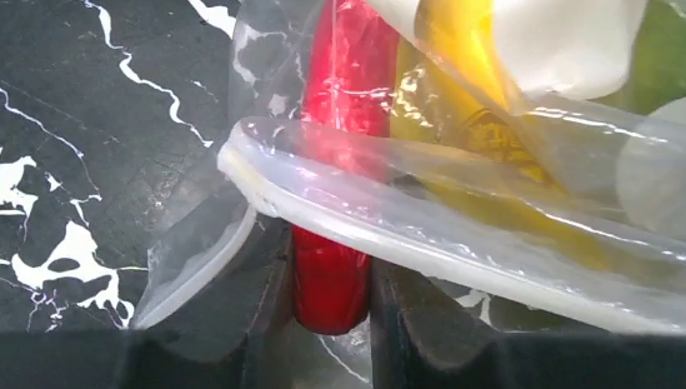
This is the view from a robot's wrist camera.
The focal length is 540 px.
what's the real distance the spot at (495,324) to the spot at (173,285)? 122 mm
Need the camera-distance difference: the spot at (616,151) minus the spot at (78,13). -99 mm
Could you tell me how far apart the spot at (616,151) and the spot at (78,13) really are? 184 mm
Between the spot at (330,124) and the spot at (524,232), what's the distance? 43 mm
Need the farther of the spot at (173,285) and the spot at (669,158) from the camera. the spot at (173,285)
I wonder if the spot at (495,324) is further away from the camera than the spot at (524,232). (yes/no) yes
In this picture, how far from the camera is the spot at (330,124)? 111 mm
